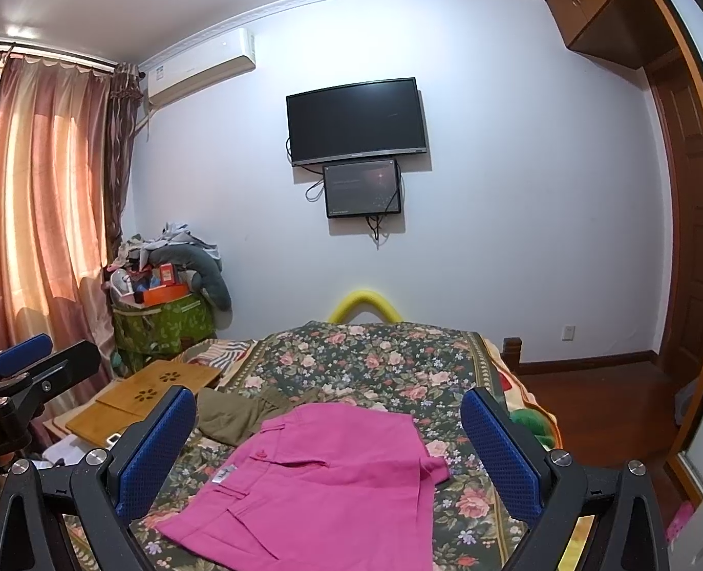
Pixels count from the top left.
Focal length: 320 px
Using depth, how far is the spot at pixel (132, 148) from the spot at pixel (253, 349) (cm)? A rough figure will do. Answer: About 200 centimetres
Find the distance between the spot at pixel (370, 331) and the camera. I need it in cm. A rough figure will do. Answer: About 105 centimetres
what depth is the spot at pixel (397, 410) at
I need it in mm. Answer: About 658 millimetres
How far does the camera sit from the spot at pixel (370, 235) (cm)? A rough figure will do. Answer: About 172 centimetres
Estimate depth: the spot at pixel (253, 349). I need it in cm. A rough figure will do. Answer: About 104 centimetres
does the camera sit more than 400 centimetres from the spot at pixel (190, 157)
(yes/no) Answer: No
